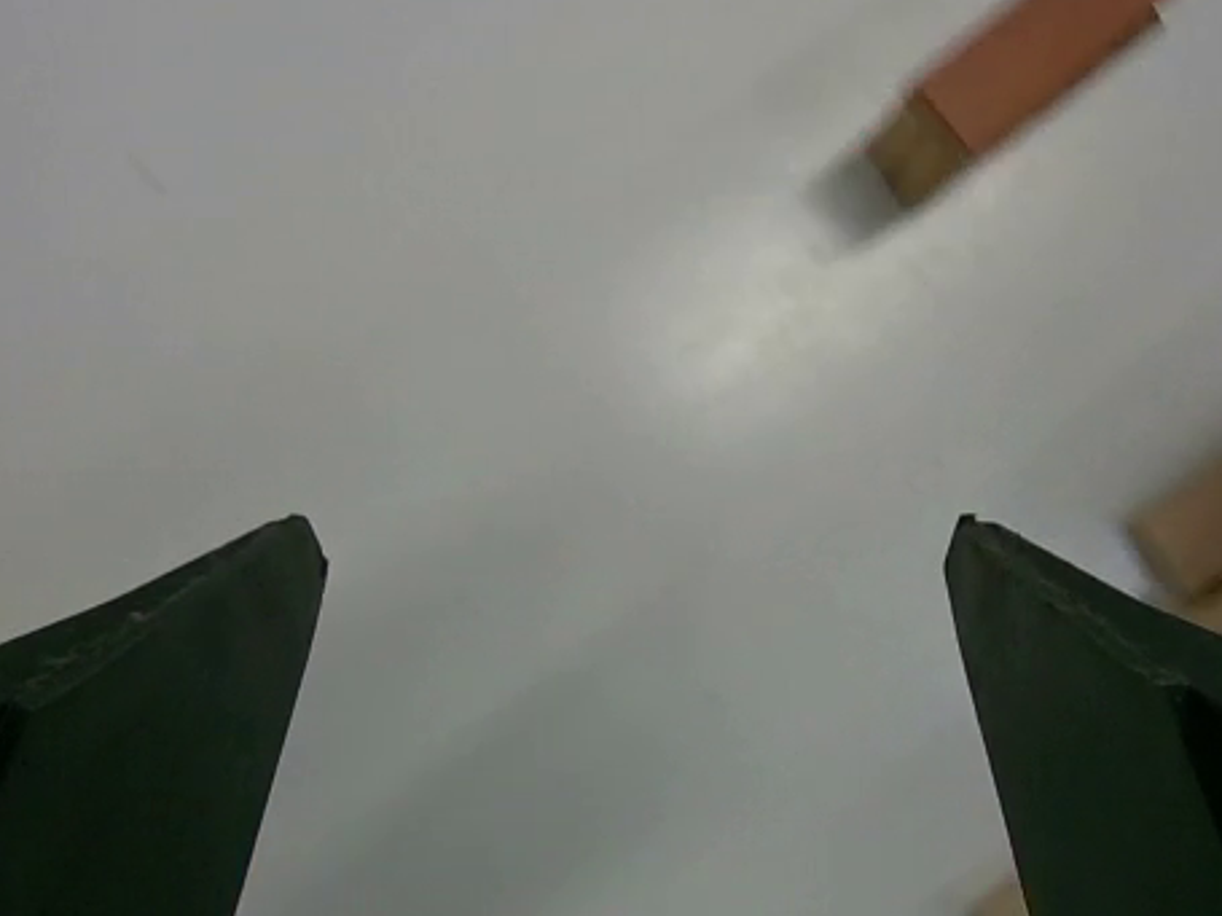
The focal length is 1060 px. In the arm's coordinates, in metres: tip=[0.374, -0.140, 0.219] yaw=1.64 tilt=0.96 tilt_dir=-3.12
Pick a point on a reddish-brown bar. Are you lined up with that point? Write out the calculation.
Reddish-brown bar: pixel (1032, 44)
Where the gripper would land, going straight down: (619, 519)
Offset right in the image ≈ 0.118 m
Offset up in the image ≈ 0.134 m
Image right, in the arm's axes = (cos(yaw), sin(yaw)) = (cos(1.64), sin(1.64)) = (-0.069, 0.998)
Image up, in the arm's axes = (-sin(yaw), cos(yaw)) = (-0.998, -0.069)
Move = offset right · image right + offset up · image up = 0.118 · (-0.069, 0.998) + 0.134 · (-0.998, -0.069) = (-0.142, 0.109) m
Target = tip + move = (0.374, -0.140) + (-0.142, 0.109) = (0.232, -0.031) m
Length of the move = √((-0.142)² + 0.109²) = 0.179 m
Lined up (within 0.02 m)? 0.179 ≥ 0.02, so no
